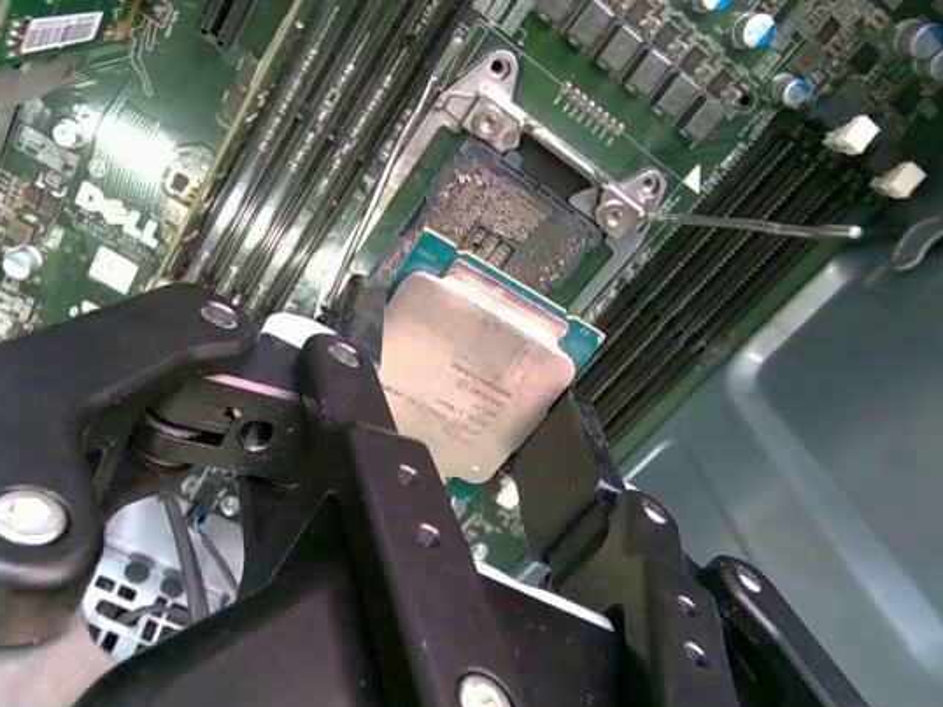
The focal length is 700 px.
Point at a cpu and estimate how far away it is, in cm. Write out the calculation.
Pixel: (477, 376)
Endpoints: (383, 315), (544, 416)
Apparent size = sqrt((544 - 383)^2 + (416 - 315)^2) = 190 px
Physical size: about 4.2 cm
Distance from the camera = focal length * physical size / apparent size = 700 * 4.2 / 190 = 15.5 cm
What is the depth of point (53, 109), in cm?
19.6
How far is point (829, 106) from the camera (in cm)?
17.5
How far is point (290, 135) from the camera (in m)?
0.196
